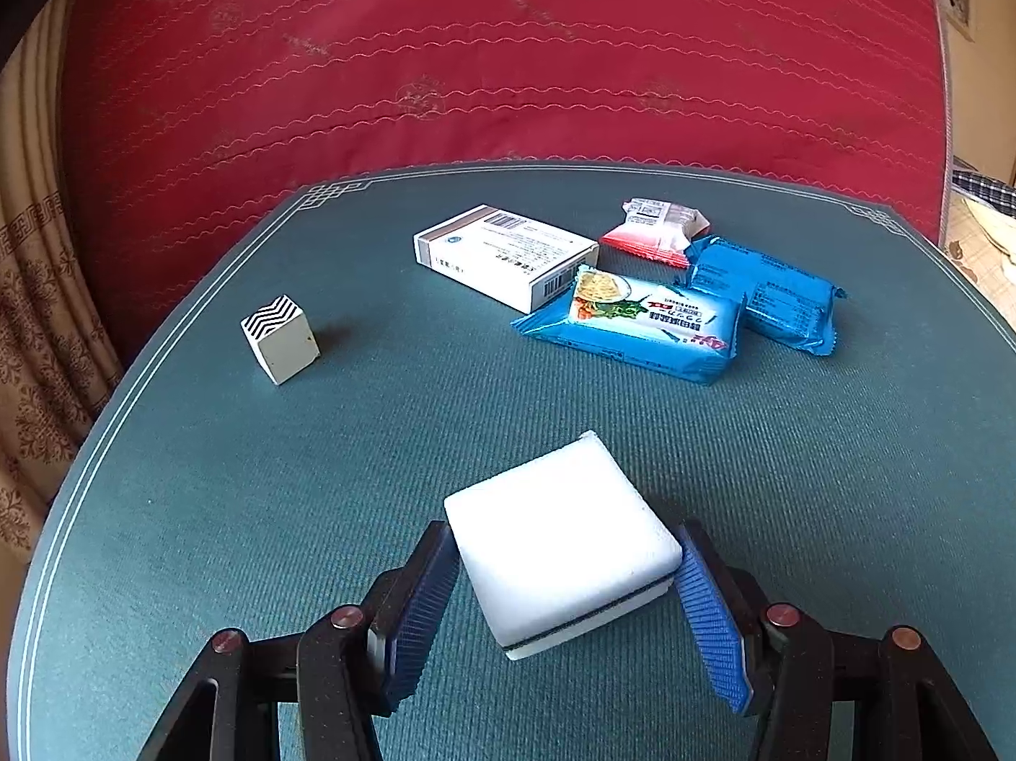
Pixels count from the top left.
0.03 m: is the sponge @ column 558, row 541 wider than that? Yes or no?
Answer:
Yes
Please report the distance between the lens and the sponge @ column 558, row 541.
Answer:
Seen from the camera, the sponge @ column 558, row 541 lies at a depth of 107 mm.
